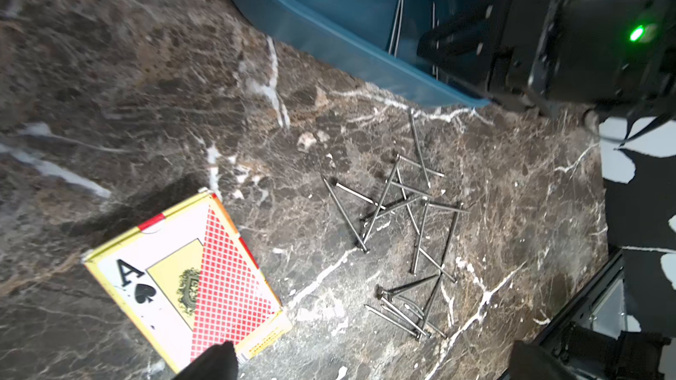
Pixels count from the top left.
Point the gripper at the green lamp near (636, 33): going by the camera picture, up or down?
up

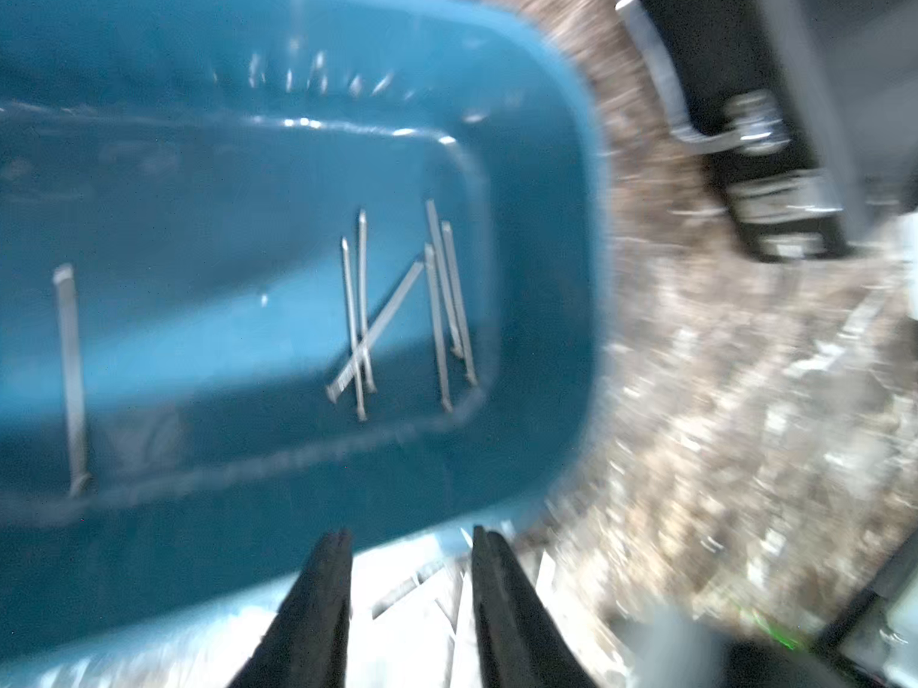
Point the gripper at the storage box near (159, 179): going by the camera picture, up or down?
up

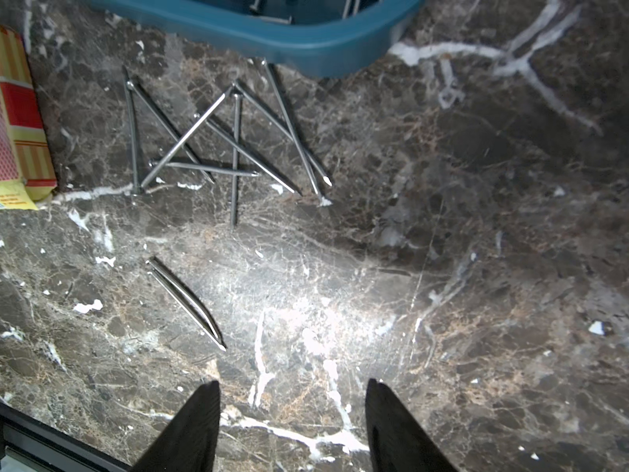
Point the gripper at the black frame rail near (18, 424): going by the camera picture, up or down?
down

